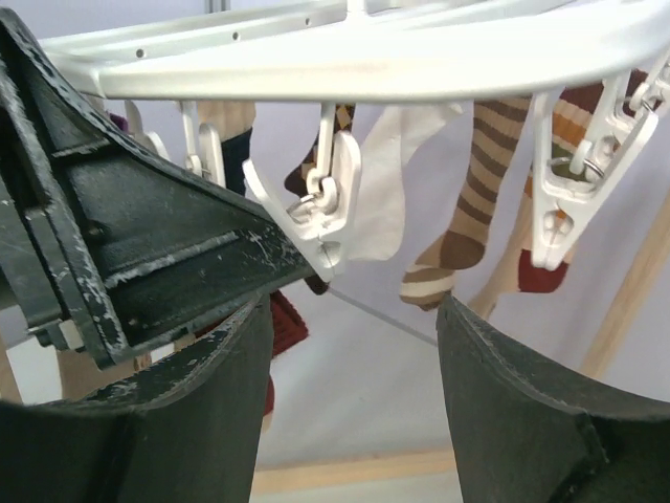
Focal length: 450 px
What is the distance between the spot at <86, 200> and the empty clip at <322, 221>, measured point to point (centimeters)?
7.7 centimeters.
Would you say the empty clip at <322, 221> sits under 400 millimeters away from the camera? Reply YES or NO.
YES.
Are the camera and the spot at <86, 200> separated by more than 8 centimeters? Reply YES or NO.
YES.
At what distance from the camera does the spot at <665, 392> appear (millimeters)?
592 millimeters.
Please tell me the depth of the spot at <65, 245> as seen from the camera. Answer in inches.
5.3 inches.
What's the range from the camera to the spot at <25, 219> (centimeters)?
13.9 centimeters.
